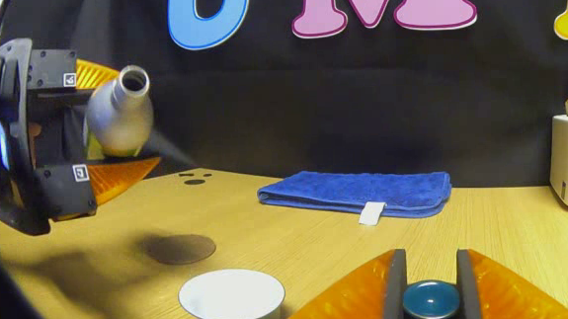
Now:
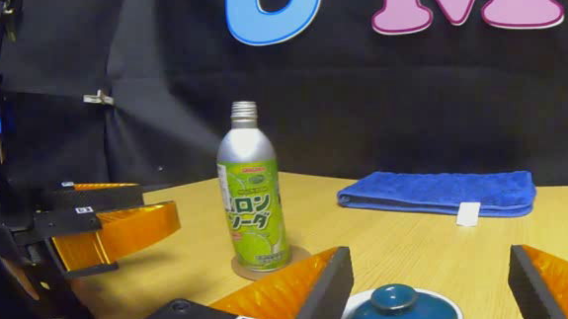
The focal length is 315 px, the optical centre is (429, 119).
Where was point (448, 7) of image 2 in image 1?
[363, 10]
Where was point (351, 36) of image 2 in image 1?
[276, 39]
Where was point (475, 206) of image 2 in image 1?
[379, 206]
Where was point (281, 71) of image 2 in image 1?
[213, 74]
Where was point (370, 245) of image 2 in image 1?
[270, 240]
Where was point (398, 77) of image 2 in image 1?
[317, 80]
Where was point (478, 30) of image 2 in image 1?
[393, 32]
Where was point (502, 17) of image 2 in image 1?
[413, 19]
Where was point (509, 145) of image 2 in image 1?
[425, 146]
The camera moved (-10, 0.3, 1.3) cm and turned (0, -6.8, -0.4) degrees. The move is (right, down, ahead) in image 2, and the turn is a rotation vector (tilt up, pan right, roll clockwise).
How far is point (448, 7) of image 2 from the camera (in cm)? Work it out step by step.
In image 1: (363, 10)
Lens distortion: too large to triangulate
Depth ≈ 61.2 cm
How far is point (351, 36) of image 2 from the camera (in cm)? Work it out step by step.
In image 1: (276, 39)
Lens distortion: too large to triangulate
Depth ≈ 67.0 cm
